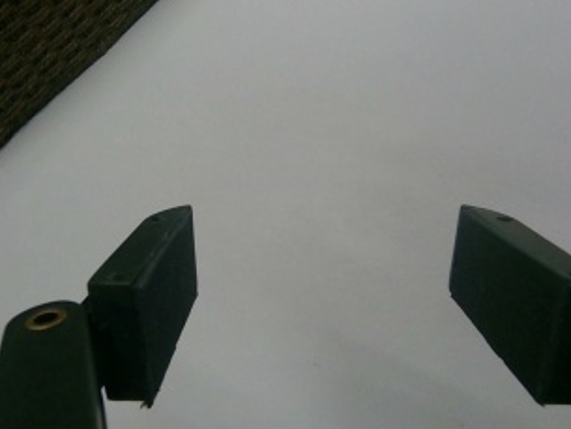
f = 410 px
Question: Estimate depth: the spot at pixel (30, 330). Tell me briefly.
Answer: Estimated at 6.6 cm.

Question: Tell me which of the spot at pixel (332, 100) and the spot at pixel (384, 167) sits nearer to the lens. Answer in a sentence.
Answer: That would be the spot at pixel (384, 167).

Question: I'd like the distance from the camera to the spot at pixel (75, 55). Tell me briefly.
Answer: Close to 37.9 cm.

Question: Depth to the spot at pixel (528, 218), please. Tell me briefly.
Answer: Estimated at 17.9 cm.

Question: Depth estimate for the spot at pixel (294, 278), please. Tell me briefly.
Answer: Looks like 19.9 cm.

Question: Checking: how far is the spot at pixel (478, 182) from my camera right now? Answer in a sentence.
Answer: I'd say 19.6 cm.

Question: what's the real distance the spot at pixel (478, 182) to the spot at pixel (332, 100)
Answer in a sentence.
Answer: My estimate is 10.7 cm.

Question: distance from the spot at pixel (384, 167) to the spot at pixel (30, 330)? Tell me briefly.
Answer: Approximately 18.5 cm.

